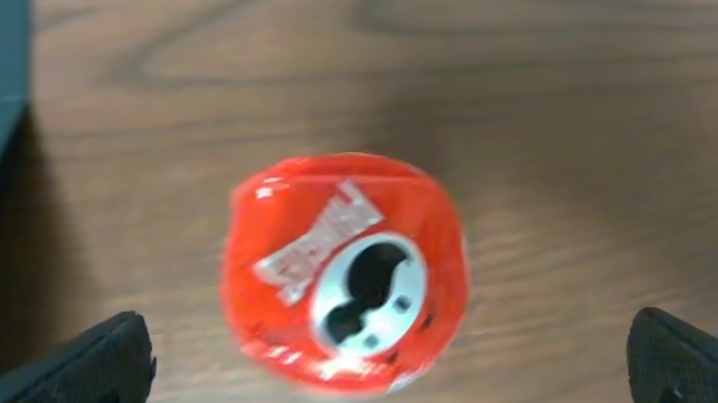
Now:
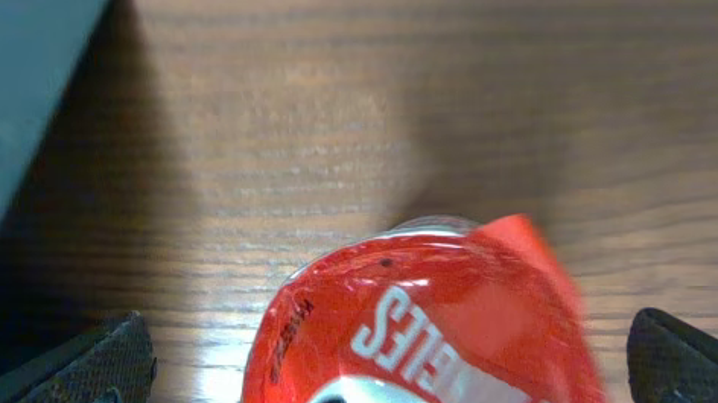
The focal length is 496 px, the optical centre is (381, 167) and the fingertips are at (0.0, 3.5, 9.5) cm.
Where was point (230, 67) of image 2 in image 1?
[124, 171]
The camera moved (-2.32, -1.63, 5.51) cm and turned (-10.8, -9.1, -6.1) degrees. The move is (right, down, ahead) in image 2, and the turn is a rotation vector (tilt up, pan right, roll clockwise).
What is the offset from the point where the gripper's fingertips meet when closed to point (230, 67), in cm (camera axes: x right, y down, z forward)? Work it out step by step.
In image 1: (124, 171)
Lens distortion: small, but the shift is too small to rely on once the turn is undone
Depth by eye ~ 20.6 cm
Right of the camera = (x - centre x) * depth / focal length = (230 - 381) * 20.6 / 496 = -6.3 cm
Down from the camera = (y - centre y) * depth / focal length = (67 - 167) * 20.6 / 496 = -4.2 cm
From the fingertips = (right, down, depth) - fingertips = (-6.3, -4.2, 20.6) - (0.0, 3.5, 9.5) = (-6.3, -7.7, 11.1) cm
Between the fingers? no
